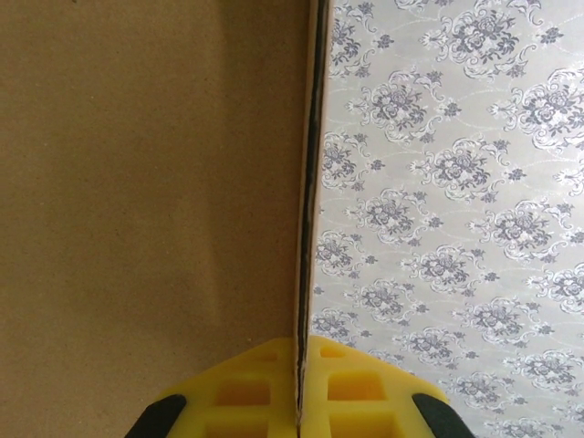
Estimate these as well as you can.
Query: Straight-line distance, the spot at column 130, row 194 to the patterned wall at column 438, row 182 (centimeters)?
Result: 31.9 cm
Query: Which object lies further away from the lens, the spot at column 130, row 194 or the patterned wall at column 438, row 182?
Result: the patterned wall at column 438, row 182
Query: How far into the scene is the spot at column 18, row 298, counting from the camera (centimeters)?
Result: 12.6 cm
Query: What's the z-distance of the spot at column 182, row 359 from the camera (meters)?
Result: 0.125 m
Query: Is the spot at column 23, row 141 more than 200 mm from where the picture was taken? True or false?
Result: false
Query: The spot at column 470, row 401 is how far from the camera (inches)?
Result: 18.3 in
